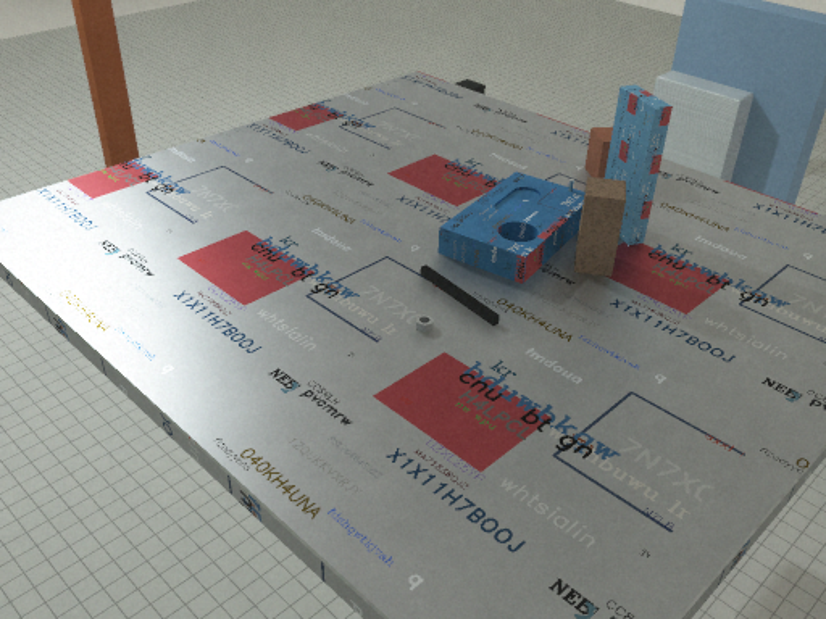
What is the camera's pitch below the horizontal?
35°.
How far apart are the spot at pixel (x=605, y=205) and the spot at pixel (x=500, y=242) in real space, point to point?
0.137m.
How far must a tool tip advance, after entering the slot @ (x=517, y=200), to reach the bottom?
0.004m.
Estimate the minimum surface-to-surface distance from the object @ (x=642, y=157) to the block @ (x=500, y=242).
0.010m.
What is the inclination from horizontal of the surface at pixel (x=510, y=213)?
5°.
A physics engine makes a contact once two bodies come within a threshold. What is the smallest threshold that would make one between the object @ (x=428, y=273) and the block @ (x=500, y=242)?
0.050m.
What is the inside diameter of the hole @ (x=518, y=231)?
0.053m.
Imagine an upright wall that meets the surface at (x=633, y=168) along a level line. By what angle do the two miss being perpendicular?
90°.
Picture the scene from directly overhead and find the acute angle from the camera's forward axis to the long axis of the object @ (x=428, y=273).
39°.
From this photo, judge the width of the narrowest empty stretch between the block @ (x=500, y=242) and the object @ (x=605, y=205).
0.019m.
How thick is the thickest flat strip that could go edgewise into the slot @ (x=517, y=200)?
0.040m.
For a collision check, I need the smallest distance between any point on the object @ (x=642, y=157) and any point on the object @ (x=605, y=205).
0.039m.
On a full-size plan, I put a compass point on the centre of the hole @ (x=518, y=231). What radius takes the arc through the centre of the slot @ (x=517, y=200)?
0.089m.
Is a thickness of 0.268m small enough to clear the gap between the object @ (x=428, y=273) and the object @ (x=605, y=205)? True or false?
False.
